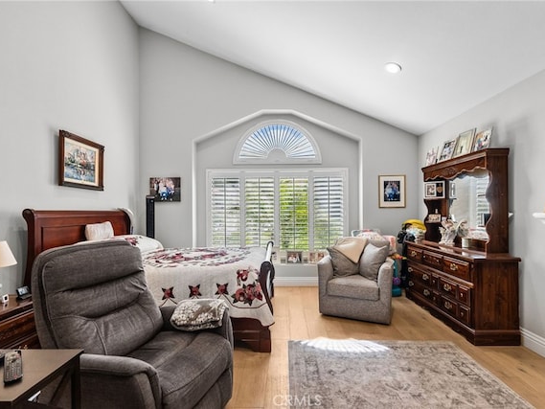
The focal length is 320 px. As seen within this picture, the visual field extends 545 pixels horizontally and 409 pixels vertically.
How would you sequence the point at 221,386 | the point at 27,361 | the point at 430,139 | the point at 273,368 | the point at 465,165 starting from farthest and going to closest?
the point at 430,139, the point at 465,165, the point at 273,368, the point at 221,386, the point at 27,361

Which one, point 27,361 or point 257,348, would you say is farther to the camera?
point 257,348

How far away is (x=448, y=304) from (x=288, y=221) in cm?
263

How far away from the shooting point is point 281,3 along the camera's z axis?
10.3 feet

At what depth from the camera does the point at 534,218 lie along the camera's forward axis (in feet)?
8.94

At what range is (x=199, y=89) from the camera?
513cm

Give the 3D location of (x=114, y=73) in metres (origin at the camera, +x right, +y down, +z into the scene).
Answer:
(-2.17, -1.80, 4.39)

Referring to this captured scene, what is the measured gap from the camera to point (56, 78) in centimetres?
321

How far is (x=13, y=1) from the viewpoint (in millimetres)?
2661

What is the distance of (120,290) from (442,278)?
10.6ft

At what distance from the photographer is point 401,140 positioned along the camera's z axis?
508 centimetres

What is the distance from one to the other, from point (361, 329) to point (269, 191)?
2694 millimetres

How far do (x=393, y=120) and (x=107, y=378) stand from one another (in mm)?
4744

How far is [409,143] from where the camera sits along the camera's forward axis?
508cm

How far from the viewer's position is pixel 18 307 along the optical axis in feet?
7.04

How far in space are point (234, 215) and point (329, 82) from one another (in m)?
2.53

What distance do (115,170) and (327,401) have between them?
3.85 metres

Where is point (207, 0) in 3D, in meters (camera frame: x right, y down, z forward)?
(-0.74, -2.32, 3.63)

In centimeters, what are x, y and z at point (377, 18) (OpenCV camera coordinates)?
(94, -165, 281)

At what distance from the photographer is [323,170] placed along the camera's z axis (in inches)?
207

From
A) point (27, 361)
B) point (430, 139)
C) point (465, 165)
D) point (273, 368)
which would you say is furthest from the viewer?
point (430, 139)

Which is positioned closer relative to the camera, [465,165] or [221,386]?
[221,386]

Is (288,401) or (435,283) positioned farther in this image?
(435,283)
